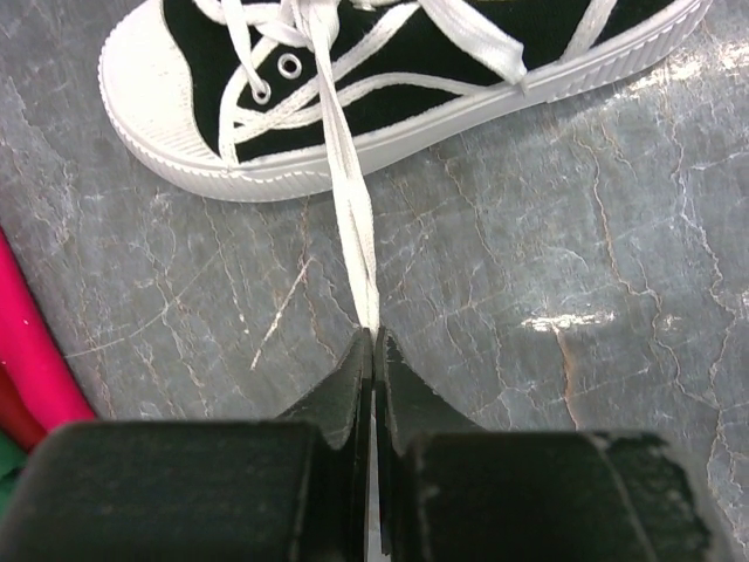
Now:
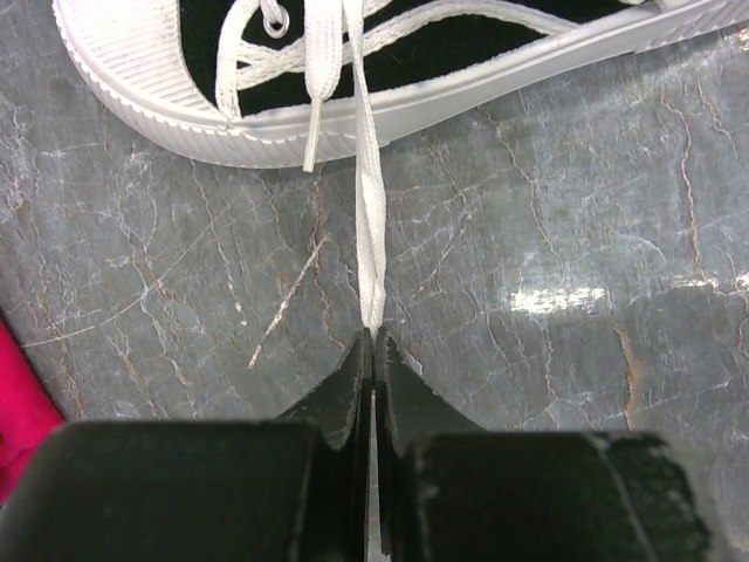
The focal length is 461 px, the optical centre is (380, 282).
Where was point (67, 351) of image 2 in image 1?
[101, 360]
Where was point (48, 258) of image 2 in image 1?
[88, 282]
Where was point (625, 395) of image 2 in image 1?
[563, 382]
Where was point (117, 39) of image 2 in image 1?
[146, 109]
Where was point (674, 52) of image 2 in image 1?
[580, 100]
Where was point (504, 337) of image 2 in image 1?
[460, 336]
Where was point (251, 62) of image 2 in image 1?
[244, 122]
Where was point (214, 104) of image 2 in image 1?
[218, 155]
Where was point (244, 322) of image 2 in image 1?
[246, 330]
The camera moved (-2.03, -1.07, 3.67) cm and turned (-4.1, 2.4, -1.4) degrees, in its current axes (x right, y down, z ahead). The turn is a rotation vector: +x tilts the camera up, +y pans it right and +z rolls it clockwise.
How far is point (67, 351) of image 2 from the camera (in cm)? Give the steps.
In image 1: (101, 360)
Lens distortion: small
Corrected for the turn = (101, 360) rotated by (4.1, -2.4, 1.4) degrees = (75, 321)
Disparity in y = 321 - 351 = -30 px
Pixels from centre = 321 - 282 = 39 px
Depth = (focal length * move down - pixels from centre * move ahead) / disparity = (461 * (-1.07) - 39 * 3.67) / (-30) = (-493.27 - 143.13) / (-30) = -636.4 / (-30) = 21.2 cm
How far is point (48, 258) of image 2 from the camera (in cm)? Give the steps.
In image 1: (88, 282)
Lens distortion: small
Corrected for the turn = (88, 282) rotated by (4.1, -2.4, 1.4) degrees = (60, 241)
Disparity in y = 241 - 258 = -17 px
Pixels from centre = 241 - 282 = -41 px
Depth = (focal length * move down - pixels from centre * move ahead) / disparity = (461 * (-1.07) - (-41) * 3.67) / (-17) = (-493.27 - (-150.47)) / (-17) = -342.8 / (-17) = 20.2 cm
